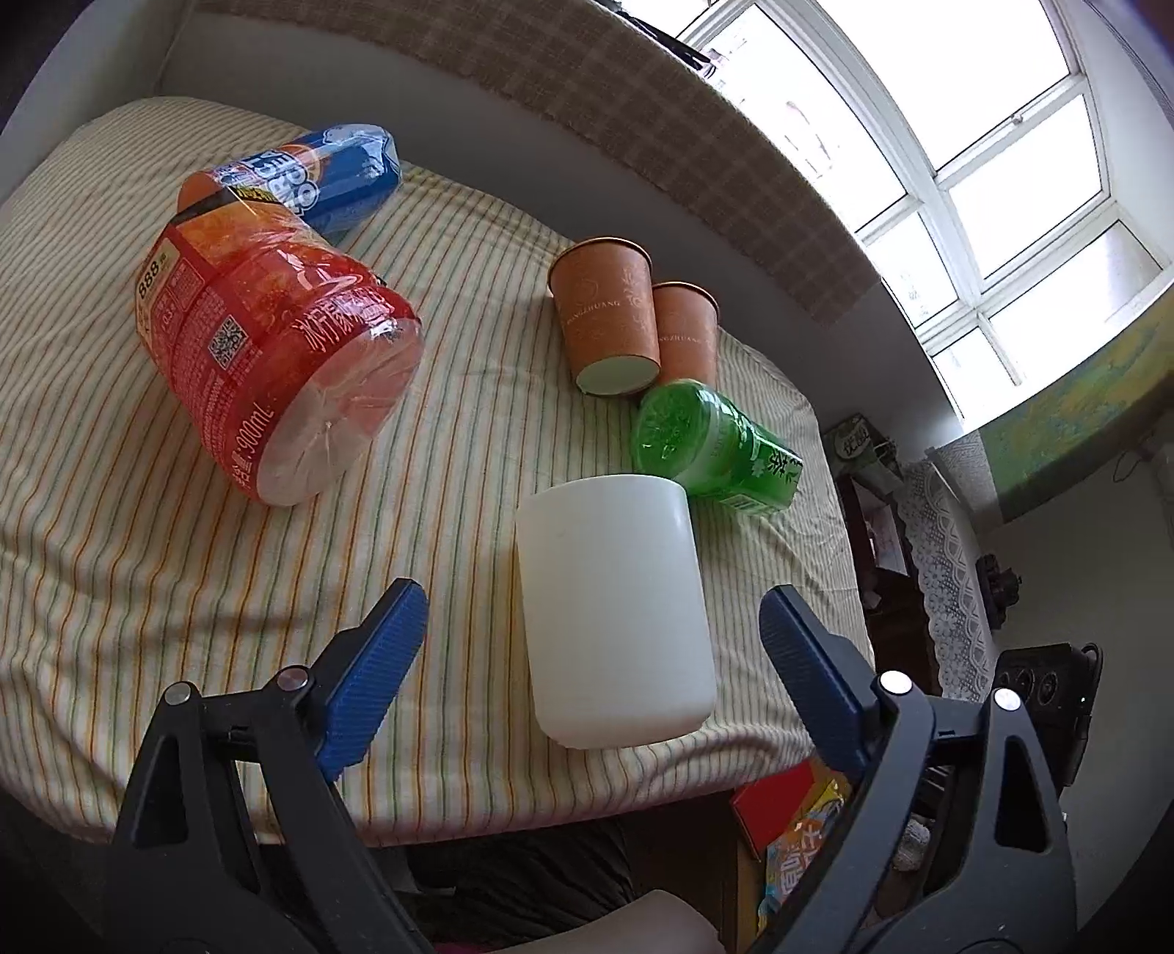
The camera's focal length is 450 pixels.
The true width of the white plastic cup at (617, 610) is 7 centimetres.
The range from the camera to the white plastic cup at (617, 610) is 14 centimetres.
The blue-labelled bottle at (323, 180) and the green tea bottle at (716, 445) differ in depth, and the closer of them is the blue-labelled bottle.
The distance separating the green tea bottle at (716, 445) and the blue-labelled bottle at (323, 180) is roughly 24 centimetres.
